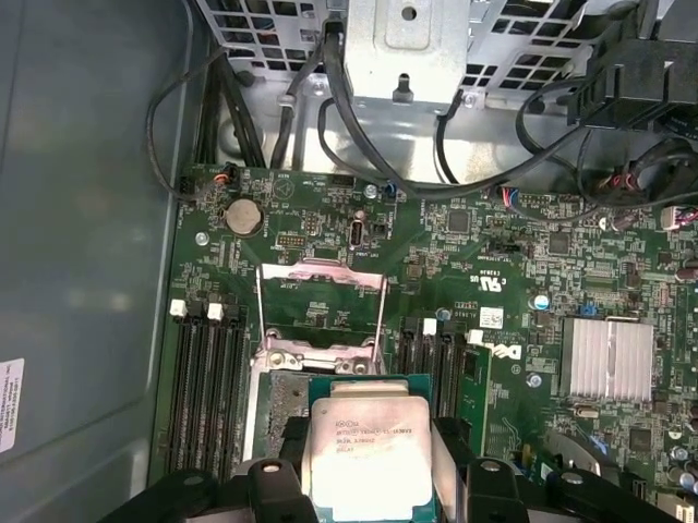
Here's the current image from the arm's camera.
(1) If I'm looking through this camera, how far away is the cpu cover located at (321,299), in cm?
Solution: 24.7 centimetres.
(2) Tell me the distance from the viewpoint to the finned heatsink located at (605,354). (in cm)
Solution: 23.2 centimetres.
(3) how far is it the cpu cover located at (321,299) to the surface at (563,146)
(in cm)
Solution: 15.6 centimetres.
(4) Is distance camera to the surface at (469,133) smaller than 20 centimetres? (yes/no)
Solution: No.
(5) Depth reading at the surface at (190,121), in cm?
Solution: 25.9 centimetres.
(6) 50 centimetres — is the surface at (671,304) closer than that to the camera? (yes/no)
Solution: Yes.
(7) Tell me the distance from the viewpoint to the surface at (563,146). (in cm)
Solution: 23.1 centimetres.
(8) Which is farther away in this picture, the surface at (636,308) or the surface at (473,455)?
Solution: The surface at (636,308).
